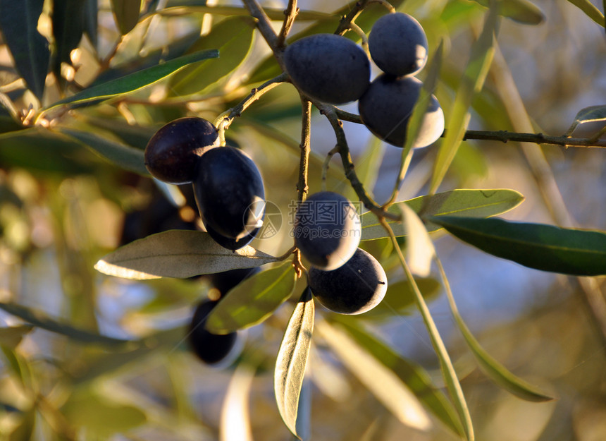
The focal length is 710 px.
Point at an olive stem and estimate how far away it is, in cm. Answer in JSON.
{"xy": [305, 147], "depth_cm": 16.1}
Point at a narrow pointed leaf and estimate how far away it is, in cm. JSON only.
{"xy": [177, 257], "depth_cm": 17.2}
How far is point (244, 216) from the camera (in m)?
0.155
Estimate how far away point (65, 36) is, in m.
0.215
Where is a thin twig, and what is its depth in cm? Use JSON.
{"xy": [244, 104], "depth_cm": 16.5}
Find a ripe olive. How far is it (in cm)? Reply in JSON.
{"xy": [229, 192], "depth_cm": 15.4}
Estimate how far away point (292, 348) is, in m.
0.178
